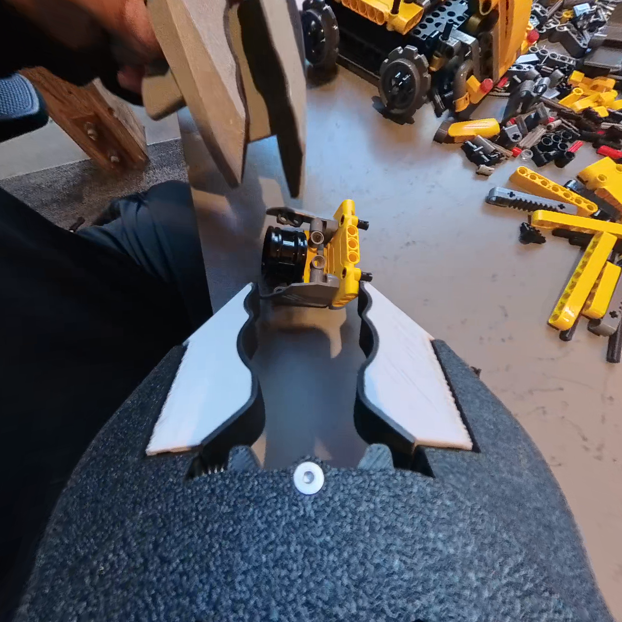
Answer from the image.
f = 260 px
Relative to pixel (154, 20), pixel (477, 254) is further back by 7.9 cm.
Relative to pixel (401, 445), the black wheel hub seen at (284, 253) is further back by 7.3 cm.
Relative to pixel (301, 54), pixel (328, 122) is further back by 6.1 cm.
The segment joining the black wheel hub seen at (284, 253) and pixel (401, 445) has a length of 10.3 cm.
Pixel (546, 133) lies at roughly 19.7 cm from the camera.
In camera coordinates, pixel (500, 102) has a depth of 19.8 cm.
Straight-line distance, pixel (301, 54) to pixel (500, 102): 15.9 cm.
